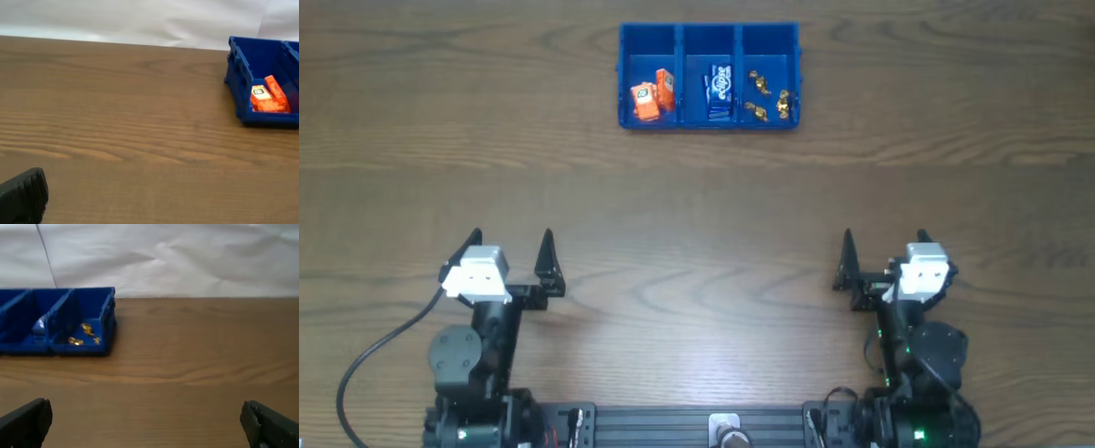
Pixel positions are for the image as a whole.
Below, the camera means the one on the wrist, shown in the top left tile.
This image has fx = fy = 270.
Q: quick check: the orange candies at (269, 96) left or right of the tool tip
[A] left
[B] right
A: [B]
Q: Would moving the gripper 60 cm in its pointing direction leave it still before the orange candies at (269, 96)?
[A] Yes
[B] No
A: [B]
